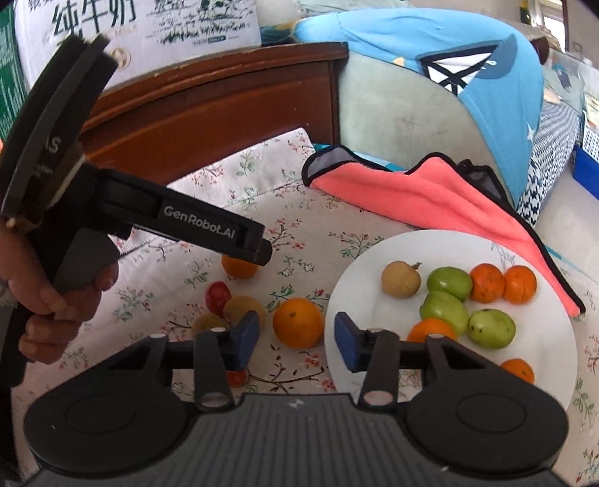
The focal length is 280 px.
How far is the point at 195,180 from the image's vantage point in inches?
12.70

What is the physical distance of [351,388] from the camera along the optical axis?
14.3 centimetres

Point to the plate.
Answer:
(555, 359)

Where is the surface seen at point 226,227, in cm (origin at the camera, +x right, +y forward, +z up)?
(-3.3, 12.8, 1.2)

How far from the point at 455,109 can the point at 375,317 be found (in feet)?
0.873

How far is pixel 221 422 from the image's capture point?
0.158ft

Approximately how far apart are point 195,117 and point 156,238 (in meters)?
0.156

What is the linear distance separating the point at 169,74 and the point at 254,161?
0.526 ft

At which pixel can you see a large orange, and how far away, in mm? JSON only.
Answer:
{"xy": [298, 322], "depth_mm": 167}

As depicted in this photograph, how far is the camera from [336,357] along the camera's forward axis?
159 millimetres

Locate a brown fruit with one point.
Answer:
[245, 309]

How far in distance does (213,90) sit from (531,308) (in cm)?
40.5

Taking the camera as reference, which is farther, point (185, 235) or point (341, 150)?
point (341, 150)

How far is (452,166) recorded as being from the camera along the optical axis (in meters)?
0.249

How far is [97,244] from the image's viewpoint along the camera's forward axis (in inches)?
4.89

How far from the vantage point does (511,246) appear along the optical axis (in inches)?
8.24

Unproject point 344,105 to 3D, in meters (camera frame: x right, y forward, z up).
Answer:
(0.082, 0.417, 0.247)

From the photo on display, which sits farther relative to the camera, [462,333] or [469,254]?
[469,254]

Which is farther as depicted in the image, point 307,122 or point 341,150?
point 307,122

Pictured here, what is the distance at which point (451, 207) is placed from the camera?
0.245m
